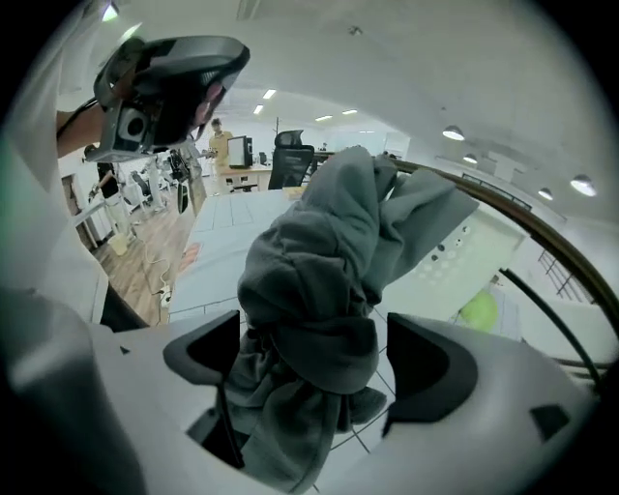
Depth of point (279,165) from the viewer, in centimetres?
It's about 123.1 centimetres away.
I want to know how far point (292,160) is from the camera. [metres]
1.146 metres.
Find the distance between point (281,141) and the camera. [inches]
Its depth is about 43.8 inches.
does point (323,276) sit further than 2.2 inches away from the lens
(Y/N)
Y.
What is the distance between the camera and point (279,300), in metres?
It's 0.097 metres away.
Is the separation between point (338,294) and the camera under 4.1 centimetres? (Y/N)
N.
